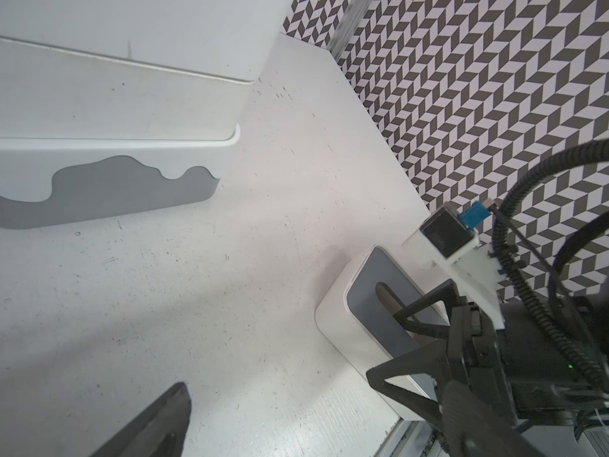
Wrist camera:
| depth of the surface at column 253, row 291 | 28.0 centimeters. |
| measured depth of the surface at column 502, row 182 | 56.8 centimeters. |
| lens-to-surface at column 130, row 34 distance | 13.3 centimeters. |
| the surface at column 327, row 406 depth from viewpoint | 26.3 centimeters. |
| the surface at column 130, row 34 ↔ the surface at column 497, row 347 distance | 28.0 centimeters. |
